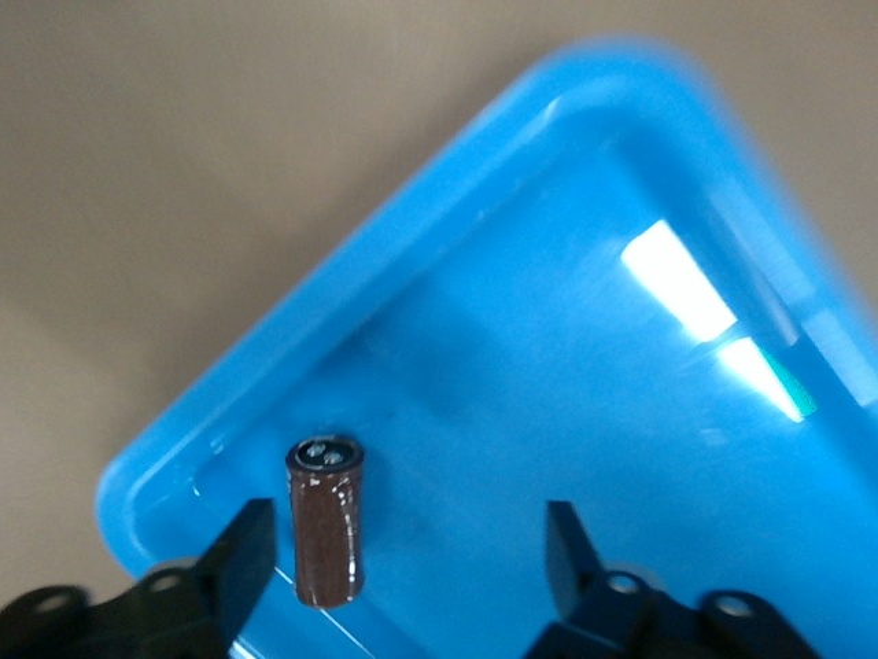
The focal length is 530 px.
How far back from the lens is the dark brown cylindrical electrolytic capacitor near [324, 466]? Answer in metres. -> About 0.193 metres
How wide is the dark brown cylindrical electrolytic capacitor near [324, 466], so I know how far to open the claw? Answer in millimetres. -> About 24 millimetres
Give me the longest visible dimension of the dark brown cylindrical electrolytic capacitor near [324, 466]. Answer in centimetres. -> About 6.5 centimetres
